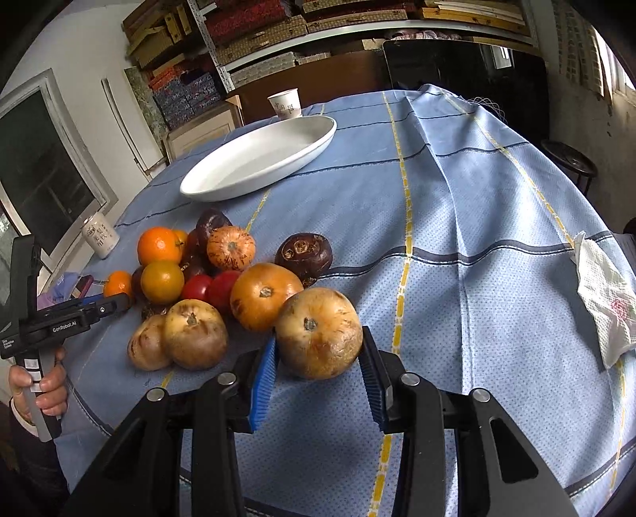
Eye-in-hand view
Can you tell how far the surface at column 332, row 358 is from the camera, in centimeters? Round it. About 10 centimeters.
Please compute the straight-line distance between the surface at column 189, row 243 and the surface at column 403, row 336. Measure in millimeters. The distance is about 206 millimeters.
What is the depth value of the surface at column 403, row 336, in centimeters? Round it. It's about 12 centimeters away.
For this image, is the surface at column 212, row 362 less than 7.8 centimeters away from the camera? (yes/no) No.
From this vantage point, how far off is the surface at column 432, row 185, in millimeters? About 197 millimeters from the camera.
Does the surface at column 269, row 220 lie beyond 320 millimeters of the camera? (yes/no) No.
